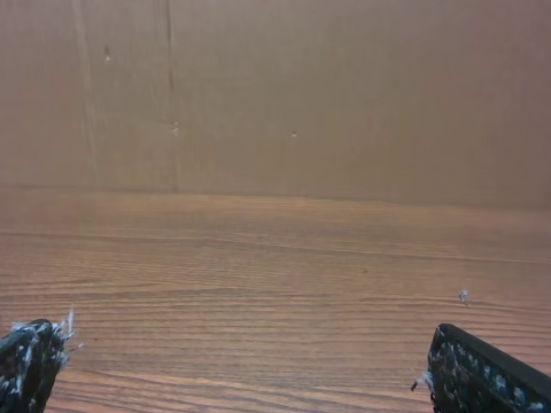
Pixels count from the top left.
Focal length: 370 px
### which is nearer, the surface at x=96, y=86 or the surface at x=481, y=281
surface at x=481, y=281

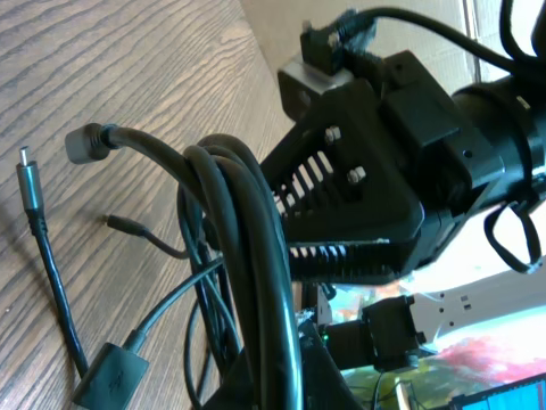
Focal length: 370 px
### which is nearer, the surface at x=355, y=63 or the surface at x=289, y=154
surface at x=289, y=154

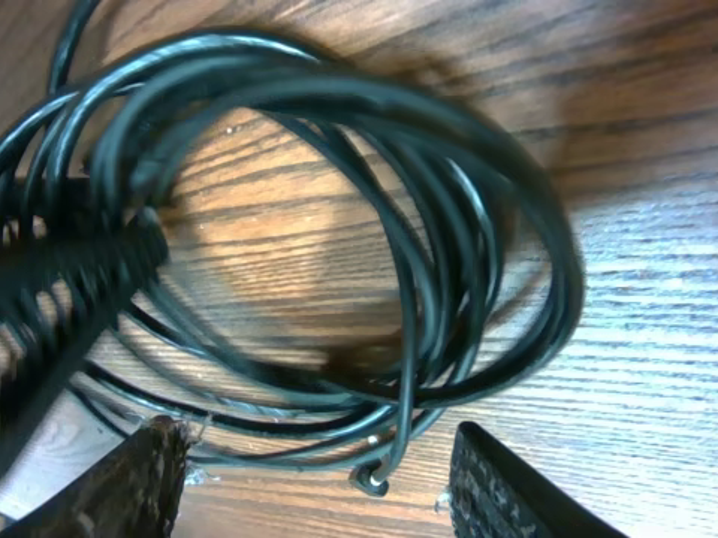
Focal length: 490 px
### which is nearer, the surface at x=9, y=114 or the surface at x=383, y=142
surface at x=383, y=142

